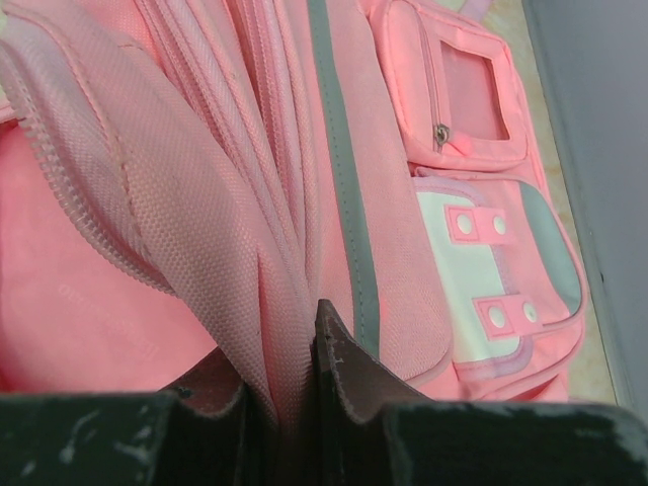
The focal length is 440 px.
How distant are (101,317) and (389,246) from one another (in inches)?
6.77

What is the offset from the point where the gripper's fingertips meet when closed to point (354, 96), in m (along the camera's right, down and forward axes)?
(0.027, -0.104, 0.100)

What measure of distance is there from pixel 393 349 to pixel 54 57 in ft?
0.554

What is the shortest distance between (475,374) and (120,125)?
0.225 metres

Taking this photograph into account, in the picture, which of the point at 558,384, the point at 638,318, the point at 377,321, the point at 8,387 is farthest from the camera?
the point at 638,318

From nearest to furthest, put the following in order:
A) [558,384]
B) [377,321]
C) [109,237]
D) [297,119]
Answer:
[109,237]
[297,119]
[377,321]
[558,384]

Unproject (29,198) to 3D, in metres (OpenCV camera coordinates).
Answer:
(-0.182, -0.027, 0.262)

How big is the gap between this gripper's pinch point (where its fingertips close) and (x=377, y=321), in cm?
6.5

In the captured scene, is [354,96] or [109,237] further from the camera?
[354,96]

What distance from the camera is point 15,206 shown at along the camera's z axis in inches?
10.17

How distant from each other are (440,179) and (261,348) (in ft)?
0.715

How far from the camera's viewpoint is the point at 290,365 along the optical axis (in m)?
0.092

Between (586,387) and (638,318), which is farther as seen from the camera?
(638,318)

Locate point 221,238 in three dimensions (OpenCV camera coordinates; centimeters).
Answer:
(-2.1, -0.1, 8.8)

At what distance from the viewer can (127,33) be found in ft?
0.333

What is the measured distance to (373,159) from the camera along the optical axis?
0.239m

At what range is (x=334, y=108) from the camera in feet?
0.763

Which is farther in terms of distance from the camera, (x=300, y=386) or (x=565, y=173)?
(x=565, y=173)

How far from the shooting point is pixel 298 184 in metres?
0.121

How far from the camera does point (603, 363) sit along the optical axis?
1.300 feet

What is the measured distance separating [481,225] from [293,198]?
0.199 metres

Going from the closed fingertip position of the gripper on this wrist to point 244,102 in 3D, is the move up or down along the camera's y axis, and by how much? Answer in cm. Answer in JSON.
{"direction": "up", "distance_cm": 5.6}

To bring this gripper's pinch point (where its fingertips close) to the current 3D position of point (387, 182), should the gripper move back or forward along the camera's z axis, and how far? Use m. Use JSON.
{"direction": "forward", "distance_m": 0.090}

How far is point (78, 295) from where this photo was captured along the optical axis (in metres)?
0.256

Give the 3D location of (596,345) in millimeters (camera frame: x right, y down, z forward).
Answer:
(246, 93, 400)

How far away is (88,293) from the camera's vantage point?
10.09 inches

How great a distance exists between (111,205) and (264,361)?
4.4cm
